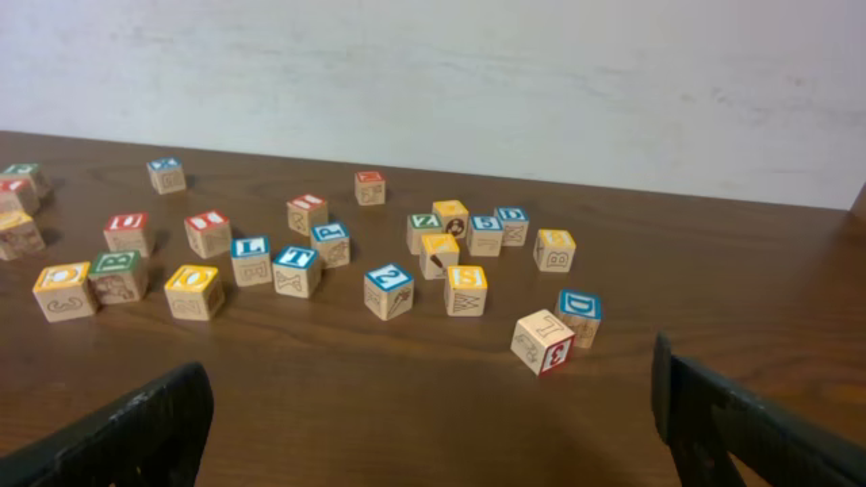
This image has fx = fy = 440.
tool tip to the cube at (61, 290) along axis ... 7.7 inches
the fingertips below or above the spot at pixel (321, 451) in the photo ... above
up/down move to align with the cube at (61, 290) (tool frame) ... down: 3.5 inches
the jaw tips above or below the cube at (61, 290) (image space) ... below
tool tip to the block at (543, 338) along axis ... 6.8 inches
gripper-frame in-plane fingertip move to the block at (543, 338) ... right: 3.0 inches, then down: 4.4 inches
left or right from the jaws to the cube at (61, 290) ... left
